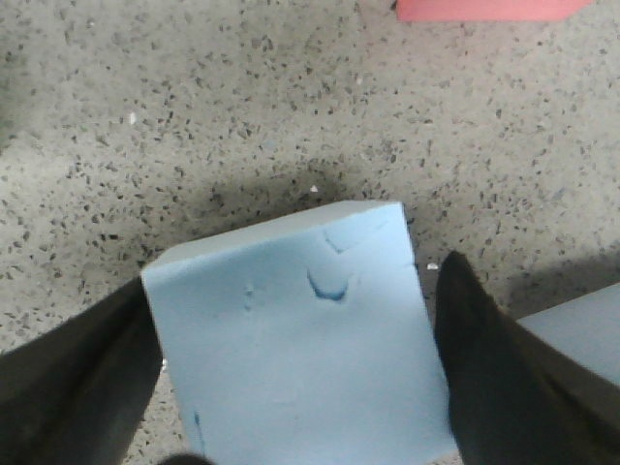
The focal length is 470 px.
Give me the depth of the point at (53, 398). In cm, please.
7.0 cm
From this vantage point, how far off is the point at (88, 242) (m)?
0.157 m
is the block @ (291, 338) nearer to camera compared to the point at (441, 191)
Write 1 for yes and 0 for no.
1
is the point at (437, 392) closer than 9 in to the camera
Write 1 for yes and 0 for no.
1
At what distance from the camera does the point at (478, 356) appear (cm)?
9.3 cm
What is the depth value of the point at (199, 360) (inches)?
4.1 in
